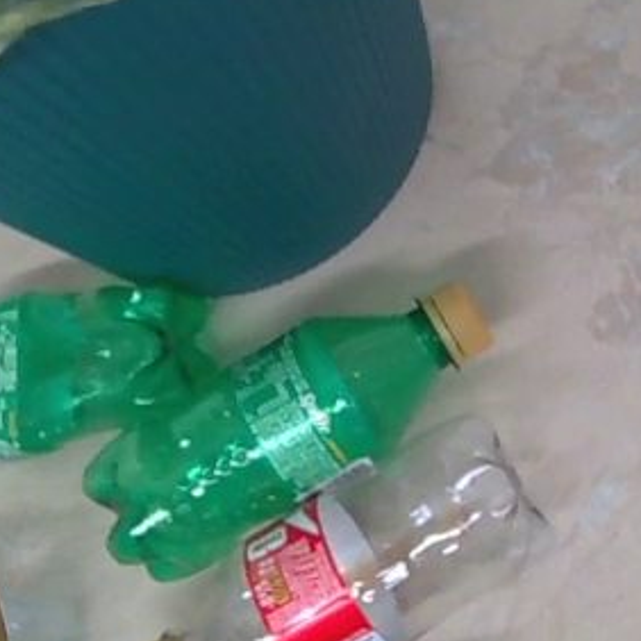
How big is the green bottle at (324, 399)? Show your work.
Physical size: about 15.7 cm
Endpoints: (112, 532), (476, 305)
Apparent size = sqrt((476 - 112)^2 + (532 - 305)^2) = 429 px
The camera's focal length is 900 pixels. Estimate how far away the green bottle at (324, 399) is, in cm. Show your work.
Distance = focal length * physical size / apparent size = 900 * 15.7 / 429 = 32.9 cm
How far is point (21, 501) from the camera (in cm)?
39.0
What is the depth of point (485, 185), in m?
0.397
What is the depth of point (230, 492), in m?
0.322
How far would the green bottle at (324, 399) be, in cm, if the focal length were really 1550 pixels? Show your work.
Distance = focal length * physical size / apparent size = 1550 * 15.7 / 429 = 56.7 cm
